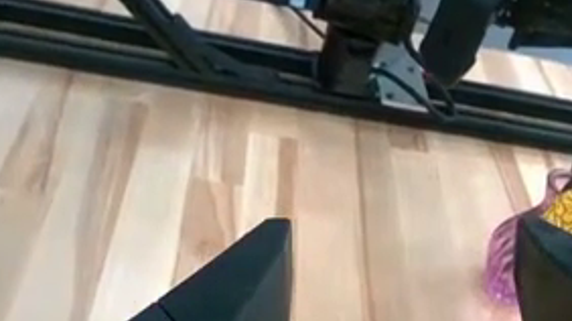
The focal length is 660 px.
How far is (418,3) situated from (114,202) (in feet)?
0.97

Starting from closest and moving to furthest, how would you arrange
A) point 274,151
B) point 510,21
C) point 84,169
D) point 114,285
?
point 510,21 < point 114,285 < point 84,169 < point 274,151

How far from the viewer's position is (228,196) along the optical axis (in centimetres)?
52.6

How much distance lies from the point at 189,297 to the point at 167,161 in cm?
47.1

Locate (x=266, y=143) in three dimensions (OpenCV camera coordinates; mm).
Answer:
(-15, -16, 582)

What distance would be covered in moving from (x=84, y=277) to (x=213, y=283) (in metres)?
0.39

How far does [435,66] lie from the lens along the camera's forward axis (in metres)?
0.34

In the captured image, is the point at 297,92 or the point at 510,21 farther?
the point at 297,92

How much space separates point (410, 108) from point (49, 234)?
34.0 centimetres

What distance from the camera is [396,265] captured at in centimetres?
50.5

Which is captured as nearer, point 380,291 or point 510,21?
point 510,21

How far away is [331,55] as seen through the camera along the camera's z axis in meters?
0.60

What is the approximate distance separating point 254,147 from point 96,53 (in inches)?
6.55

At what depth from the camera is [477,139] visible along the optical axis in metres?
0.65

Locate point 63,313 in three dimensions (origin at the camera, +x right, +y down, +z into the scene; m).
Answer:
(-0.135, 0.094, 0.425)

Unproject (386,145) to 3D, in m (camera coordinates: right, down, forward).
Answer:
(0.096, -0.015, 0.612)

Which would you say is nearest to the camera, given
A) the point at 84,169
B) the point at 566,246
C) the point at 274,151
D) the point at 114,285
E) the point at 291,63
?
the point at 566,246

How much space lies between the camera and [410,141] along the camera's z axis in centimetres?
62.2

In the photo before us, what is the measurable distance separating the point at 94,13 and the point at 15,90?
0.12 meters

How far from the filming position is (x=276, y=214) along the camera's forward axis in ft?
1.71

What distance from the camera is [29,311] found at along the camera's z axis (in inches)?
16.63

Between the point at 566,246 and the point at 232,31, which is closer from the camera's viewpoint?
the point at 566,246

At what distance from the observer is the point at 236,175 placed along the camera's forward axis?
0.54m
